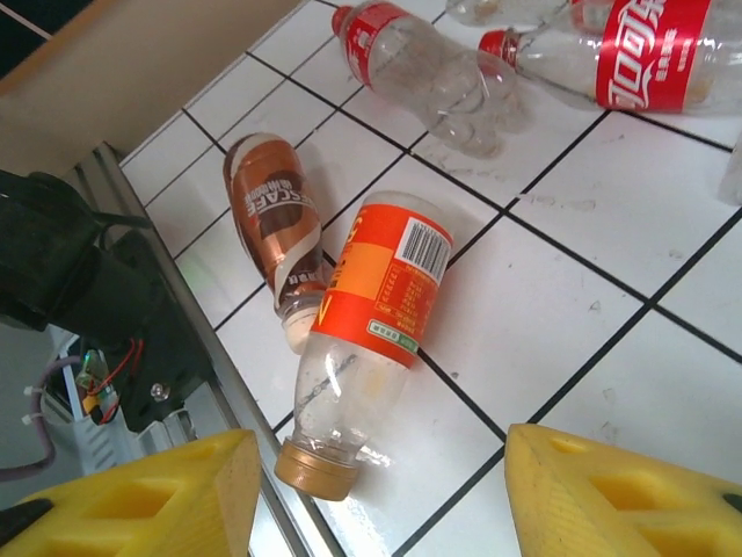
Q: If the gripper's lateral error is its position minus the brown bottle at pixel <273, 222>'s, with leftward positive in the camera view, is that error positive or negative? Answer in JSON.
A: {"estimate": "negative"}
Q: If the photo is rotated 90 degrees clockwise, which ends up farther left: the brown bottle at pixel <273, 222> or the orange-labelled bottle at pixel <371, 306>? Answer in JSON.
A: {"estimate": "the orange-labelled bottle"}
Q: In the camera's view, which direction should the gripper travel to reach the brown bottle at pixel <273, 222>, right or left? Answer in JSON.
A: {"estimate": "left"}
